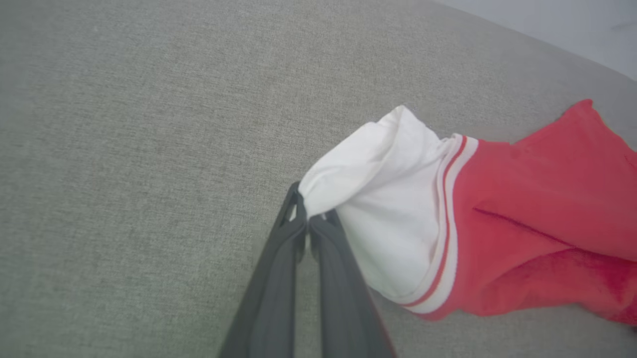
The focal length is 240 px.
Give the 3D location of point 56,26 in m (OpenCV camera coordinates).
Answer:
(-0.219, -0.122, 0.191)

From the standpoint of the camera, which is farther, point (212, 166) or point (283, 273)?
point (212, 166)

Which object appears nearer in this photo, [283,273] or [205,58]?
[283,273]

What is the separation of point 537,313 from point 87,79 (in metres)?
0.37

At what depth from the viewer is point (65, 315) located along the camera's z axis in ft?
0.40

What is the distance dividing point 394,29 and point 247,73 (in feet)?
0.60

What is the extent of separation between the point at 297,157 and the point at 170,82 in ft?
0.37

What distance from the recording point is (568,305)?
17.4 cm

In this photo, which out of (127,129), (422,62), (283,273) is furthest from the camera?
(422,62)

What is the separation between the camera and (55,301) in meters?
0.12

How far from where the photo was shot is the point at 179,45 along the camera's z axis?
0.20 metres

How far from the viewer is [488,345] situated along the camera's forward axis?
15.5 centimetres

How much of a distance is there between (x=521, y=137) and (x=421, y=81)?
11.0 centimetres

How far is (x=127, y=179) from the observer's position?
0.486ft

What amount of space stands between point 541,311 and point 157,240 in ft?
0.88

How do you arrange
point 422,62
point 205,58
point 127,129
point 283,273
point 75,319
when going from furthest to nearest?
point 422,62 → point 205,58 → point 127,129 → point 75,319 → point 283,273

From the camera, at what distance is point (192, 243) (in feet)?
0.47

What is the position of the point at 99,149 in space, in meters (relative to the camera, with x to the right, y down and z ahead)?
(-0.138, -0.014, 0.152)

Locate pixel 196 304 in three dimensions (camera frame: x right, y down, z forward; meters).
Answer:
(-0.067, 0.075, 0.133)

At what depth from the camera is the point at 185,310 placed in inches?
5.18

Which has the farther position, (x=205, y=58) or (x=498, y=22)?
(x=498, y=22)

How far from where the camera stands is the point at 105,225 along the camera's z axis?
0.450 feet

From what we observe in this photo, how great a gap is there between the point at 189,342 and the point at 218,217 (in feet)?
0.22
